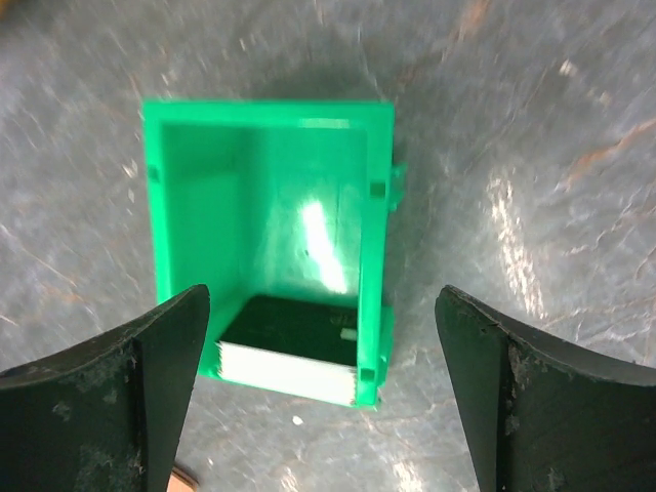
distance from camera to pixel (570, 327)? No need to be exact. Tell me briefly.
The camera is 24 cm from pixel (570, 327).
Camera-wise, pixel (255, 409) or pixel (186, 346), which is closer? Tell me briefly.
It looks like pixel (186, 346) is nearer.
Looking at this photo, is pixel (303, 251) farther from the camera than pixel (560, 16)? (yes/no)
Yes
What is the depth value of pixel (435, 437)? No need to be exact. Tell me briefly.
I'd say 28 cm.
depth of pixel (583, 263)
No need to be exact. Tell me briefly.
23 cm.
Find the distance between pixel (570, 327) and pixel (255, 409). No need to be exact. Tell me briefly.
They're about 23 cm apart.
